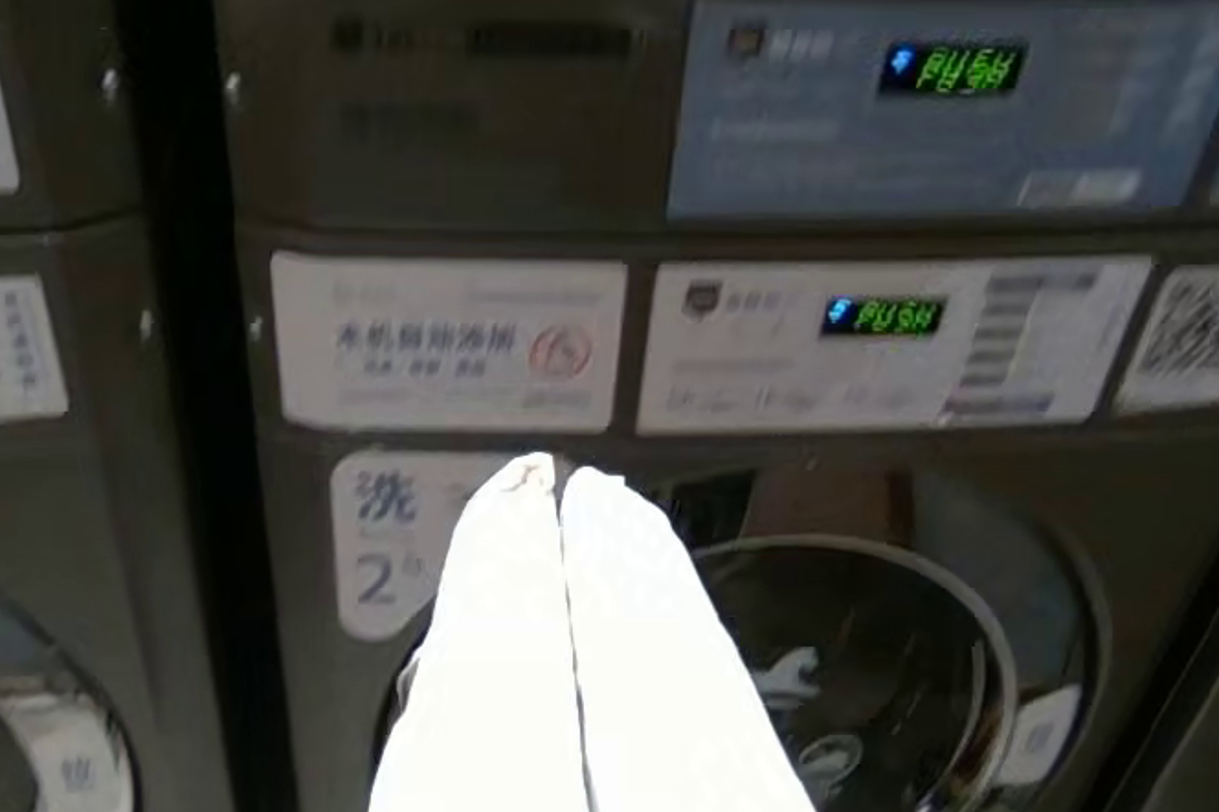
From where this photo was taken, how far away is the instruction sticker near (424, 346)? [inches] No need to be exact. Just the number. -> 27
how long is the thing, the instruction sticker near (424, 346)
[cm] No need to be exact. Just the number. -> 20
